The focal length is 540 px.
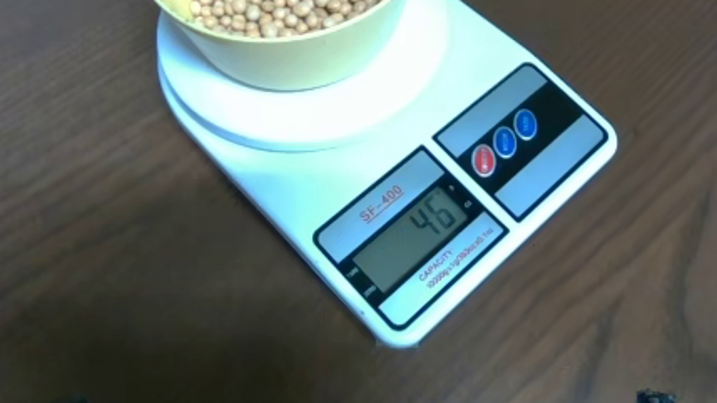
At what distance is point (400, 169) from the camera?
0.800 feet

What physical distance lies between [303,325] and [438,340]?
0.06 meters

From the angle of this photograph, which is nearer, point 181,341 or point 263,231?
point 181,341

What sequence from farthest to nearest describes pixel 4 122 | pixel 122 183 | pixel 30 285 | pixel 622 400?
pixel 4 122 → pixel 122 183 → pixel 30 285 → pixel 622 400

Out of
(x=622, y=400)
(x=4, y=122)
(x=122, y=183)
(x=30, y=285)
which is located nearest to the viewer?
(x=622, y=400)

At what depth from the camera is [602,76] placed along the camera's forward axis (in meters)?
0.29

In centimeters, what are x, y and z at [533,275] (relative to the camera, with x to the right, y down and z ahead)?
(7.9, 3.3, 24.0)

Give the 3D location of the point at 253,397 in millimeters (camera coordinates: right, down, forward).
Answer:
(-43, 80, 218)

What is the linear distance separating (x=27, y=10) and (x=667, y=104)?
36.4 centimetres

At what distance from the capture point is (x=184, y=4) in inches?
9.67

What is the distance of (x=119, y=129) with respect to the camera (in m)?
0.28

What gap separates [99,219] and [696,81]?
0.31 metres

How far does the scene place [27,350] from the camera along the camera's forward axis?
0.23 m

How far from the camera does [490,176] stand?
24.5cm

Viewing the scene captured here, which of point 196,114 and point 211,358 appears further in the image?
point 196,114

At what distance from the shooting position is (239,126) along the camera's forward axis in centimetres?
24.5

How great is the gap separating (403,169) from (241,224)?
8.0cm

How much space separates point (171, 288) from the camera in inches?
9.54

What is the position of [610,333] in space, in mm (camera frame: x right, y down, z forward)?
(108, 57, 226)

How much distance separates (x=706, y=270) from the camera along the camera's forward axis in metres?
0.24

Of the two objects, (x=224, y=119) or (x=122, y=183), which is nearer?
(x=224, y=119)

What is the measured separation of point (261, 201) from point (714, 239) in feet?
0.68
